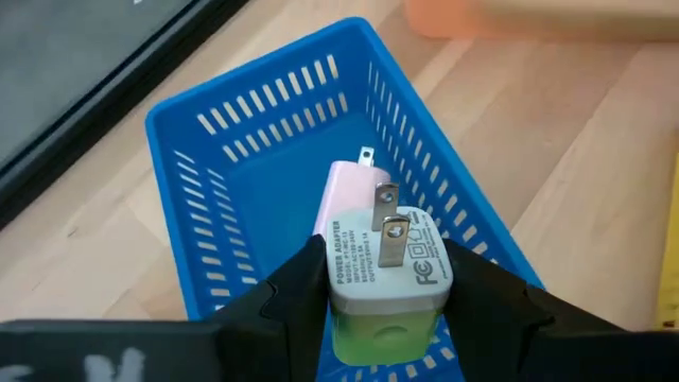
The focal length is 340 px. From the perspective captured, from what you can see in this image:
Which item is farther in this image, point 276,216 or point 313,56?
point 276,216

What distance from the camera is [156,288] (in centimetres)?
18.6

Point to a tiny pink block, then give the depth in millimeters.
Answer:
(345, 196), 145 millimeters

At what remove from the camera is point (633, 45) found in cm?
20.3

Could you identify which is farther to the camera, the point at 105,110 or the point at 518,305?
the point at 105,110

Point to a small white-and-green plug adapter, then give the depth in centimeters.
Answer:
[387,278], 8.6 centimeters

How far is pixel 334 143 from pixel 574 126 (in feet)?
0.44

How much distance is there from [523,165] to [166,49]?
237mm

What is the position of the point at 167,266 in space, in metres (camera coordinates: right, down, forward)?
(-0.098, 0.040, 0.190)

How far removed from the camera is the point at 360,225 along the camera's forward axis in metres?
0.10

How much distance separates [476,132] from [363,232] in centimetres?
12.9

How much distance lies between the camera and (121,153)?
0.724ft

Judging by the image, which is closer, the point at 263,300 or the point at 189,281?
the point at 263,300

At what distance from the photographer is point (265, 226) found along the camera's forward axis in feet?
0.62

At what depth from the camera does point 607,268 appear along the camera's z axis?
0.16 meters

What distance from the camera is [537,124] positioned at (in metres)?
0.19

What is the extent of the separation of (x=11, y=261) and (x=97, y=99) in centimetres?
11.0

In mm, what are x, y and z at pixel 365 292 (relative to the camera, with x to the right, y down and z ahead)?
(6, 24, 83)

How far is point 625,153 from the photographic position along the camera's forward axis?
7.08 inches
